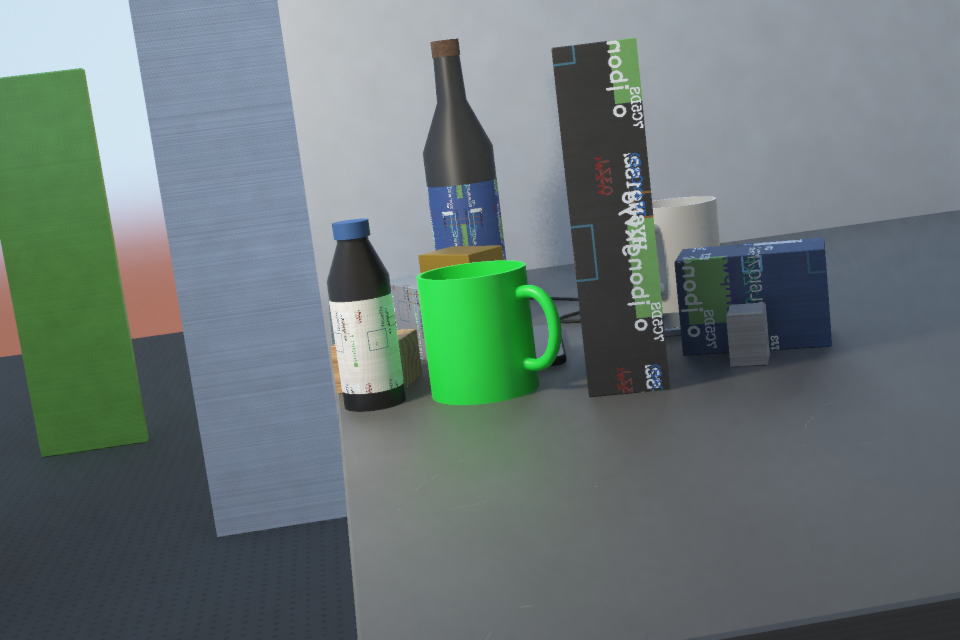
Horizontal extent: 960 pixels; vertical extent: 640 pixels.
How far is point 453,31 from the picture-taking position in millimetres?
1652

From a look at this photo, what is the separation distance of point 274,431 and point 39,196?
4.160 feet

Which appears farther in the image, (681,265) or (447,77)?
(447,77)

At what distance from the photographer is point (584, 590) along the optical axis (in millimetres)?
625

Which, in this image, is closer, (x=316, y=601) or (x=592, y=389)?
(x=592, y=389)

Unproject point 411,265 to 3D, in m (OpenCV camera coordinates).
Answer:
(-0.091, -0.073, 1.695)

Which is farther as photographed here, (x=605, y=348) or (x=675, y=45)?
(x=675, y=45)

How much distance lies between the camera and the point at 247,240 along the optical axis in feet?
8.824

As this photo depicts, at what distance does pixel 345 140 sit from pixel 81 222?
215.5 cm

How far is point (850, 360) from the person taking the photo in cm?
101.3

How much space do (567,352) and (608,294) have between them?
19.7 cm

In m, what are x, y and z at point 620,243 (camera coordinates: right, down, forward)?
(0.107, -0.058, 0.972)

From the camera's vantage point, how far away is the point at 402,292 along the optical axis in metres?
1.226

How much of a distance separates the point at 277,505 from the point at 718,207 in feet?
4.662

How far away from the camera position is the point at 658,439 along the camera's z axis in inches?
33.98

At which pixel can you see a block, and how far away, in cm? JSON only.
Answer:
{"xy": [748, 335], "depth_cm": 102.7}

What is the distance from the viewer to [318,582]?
2.457m

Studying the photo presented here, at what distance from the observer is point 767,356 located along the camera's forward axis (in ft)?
3.382
